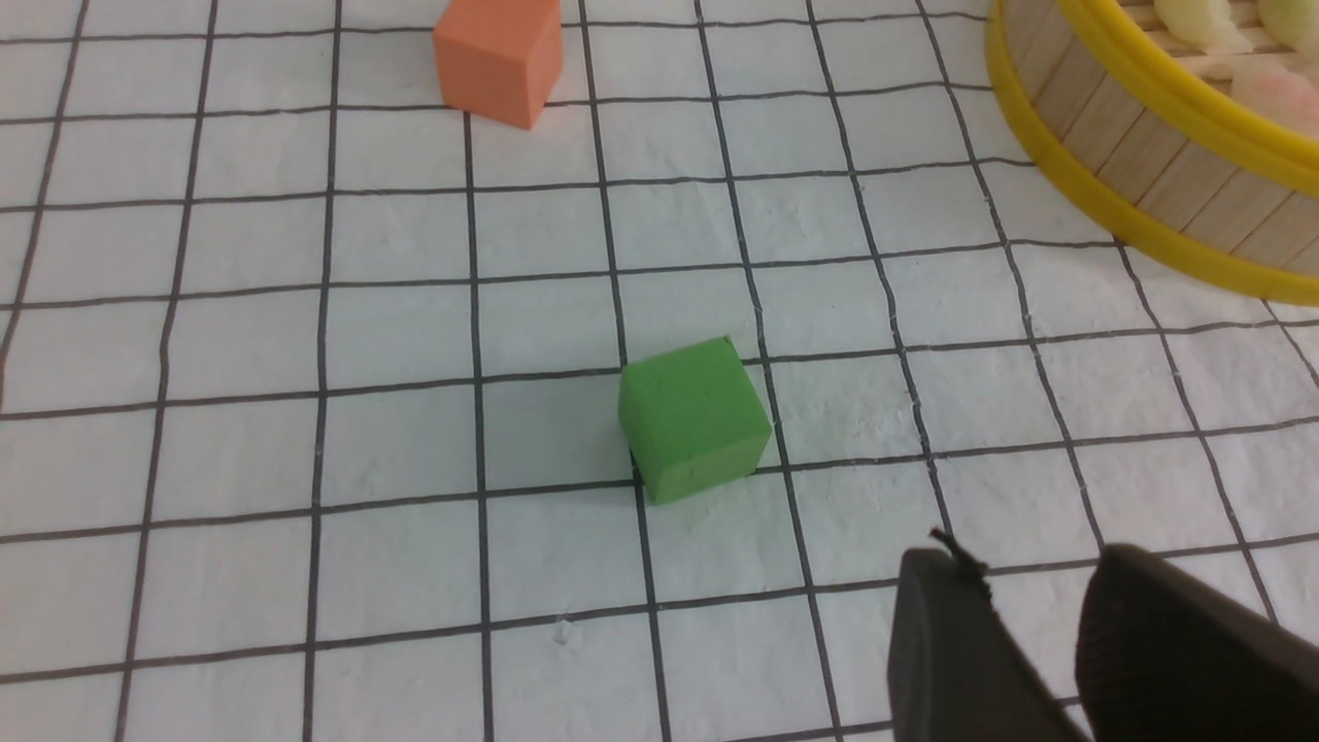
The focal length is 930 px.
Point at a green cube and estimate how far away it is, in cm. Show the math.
Pixel: (692, 418)
Edges: (627, 441), (757, 396)
Apparent span = sqrt((757 - 627)^2 + (441 - 396)^2) = 138 px
Actual span: about 4.4 cm
Distance = focal length * actual span / apparent span = 930 * 4.4 / 138 = 29.7 cm
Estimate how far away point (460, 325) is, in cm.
32.0
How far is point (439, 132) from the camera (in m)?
0.36
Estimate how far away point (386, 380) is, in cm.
30.7
